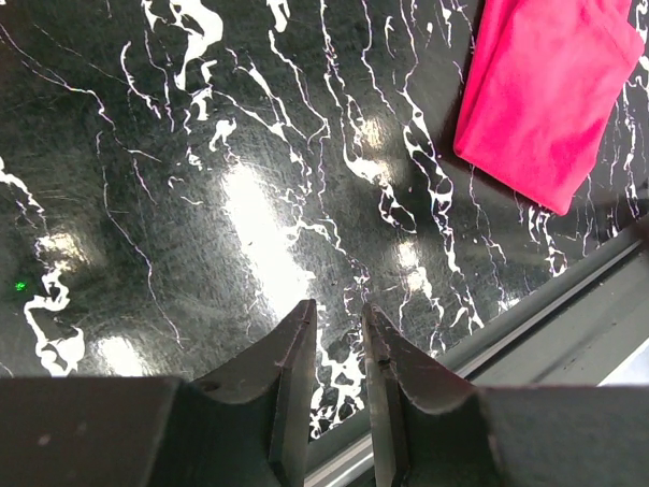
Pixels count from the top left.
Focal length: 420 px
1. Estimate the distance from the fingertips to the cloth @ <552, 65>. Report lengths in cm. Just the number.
33.4
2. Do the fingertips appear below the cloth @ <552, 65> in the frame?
yes
